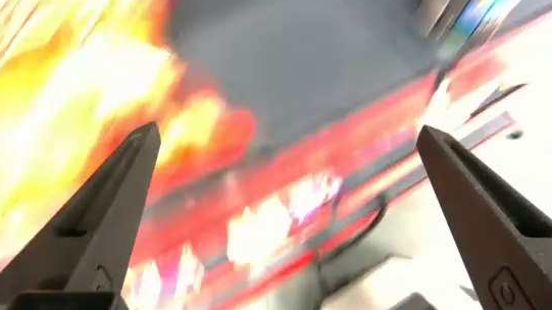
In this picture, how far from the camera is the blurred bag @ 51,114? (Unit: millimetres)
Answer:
Its depth is about 190 mm.
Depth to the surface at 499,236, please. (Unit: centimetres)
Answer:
That's 8.4 cm.
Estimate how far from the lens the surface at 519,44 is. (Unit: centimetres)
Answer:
30.9 cm, roughly.
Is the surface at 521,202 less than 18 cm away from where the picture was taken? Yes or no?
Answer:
yes
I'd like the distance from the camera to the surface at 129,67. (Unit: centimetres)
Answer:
I'd say 19.2 cm.
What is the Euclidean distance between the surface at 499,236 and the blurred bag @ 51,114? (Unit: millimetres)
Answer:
It comes to 217 mm.
